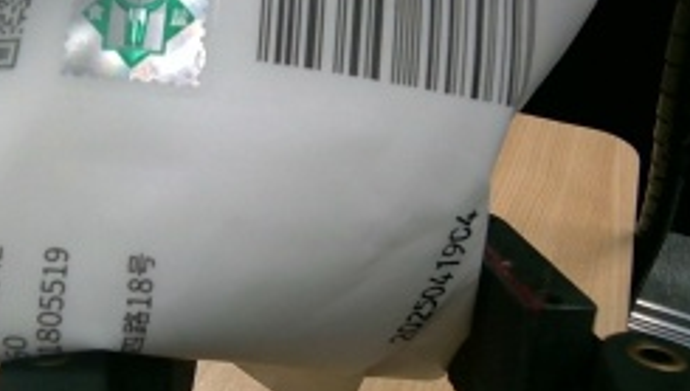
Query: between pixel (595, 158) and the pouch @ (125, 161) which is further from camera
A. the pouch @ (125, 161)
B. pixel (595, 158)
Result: B. pixel (595, 158)
